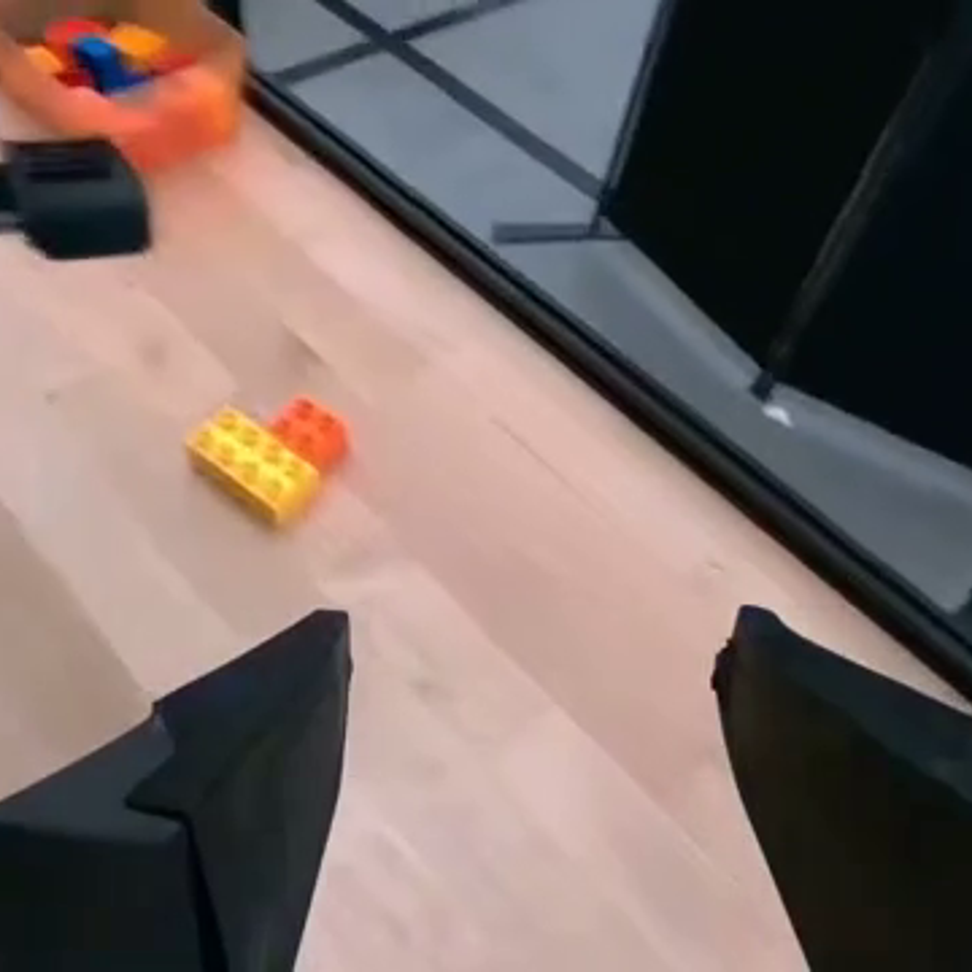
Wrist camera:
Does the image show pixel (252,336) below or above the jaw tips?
Above.

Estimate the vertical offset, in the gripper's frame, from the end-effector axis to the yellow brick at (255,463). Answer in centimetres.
Down by 8.8 centimetres.

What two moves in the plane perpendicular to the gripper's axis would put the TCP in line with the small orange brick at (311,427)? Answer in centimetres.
Left by 8.9 centimetres, down by 7.6 centimetres.

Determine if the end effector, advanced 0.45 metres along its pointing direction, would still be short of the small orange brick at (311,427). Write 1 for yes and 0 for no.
0

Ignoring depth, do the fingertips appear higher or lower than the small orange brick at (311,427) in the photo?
Lower.

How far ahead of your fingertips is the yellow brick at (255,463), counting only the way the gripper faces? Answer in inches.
12.9 inches.

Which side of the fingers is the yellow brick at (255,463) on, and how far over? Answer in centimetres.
Left by 11.5 centimetres.

